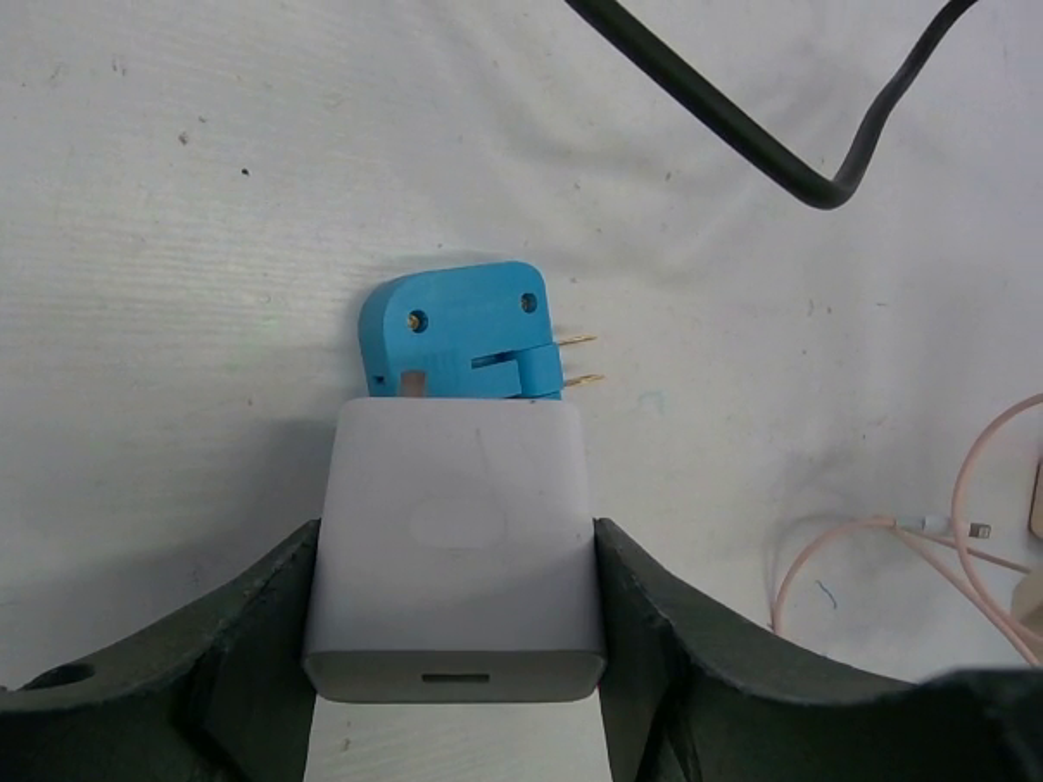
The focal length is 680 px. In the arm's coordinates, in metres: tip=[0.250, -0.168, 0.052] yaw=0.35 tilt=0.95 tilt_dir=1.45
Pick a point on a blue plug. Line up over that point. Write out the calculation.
Blue plug: pixel (465, 327)
Going straight down, the gripper lands at: (464, 530)
Gap right in the picture ≈ 0.017 m
Gap up in the picture ≈ 0.048 m
Picture right, in the arm's axes = (cos(yaw), sin(yaw)) = (cos(0.35), sin(0.35)) = (0.939, 0.343)
Picture up, in the arm's axes = (-sin(yaw), cos(yaw)) = (-0.343, 0.939)
Move = gap right * picture right + gap up * picture up = 0.017 * (0.939, 0.343) + 0.048 * (-0.343, 0.939) = (-0.001, 0.051) m
New position = tip + move = (0.250, -0.168) + (-0.001, 0.051) = (0.249, -0.117) m
Distance to move = sqrt((-0.001)^2 + 0.051^2) = 0.051 m
Lined up before moving (within 0.02 m)? 0.051 >= 0.02, so no
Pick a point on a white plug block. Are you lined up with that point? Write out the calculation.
White plug block: pixel (453, 594)
Going straight down, the gripper lands at: (464, 530)
Gap right in the picture ≈ -0.018 m
Gap up in the picture ≈ -0.005 m
Picture right, in the arm's axes = (cos(yaw), sin(yaw)) = (cos(0.35), sin(0.35)) = (0.939, 0.343)
Picture up, in the arm's axes = (-sin(yaw), cos(yaw)) = (-0.343, 0.939)
Move = gap right * picture right + gap up * picture up = -0.018 * (0.939, 0.343) + (-0.005) * (-0.343, 0.939) = (-0.015, -0.011) m
New position = tip + move = (0.250, -0.168) + (-0.015, -0.011) = (0.235, -0.179) m
Distance to move = sqrt((-0.015)^2 + (-0.011)^2) = 0.019 m
Lined up (within 0.02 m)? 0.019 < 0.02, so yes
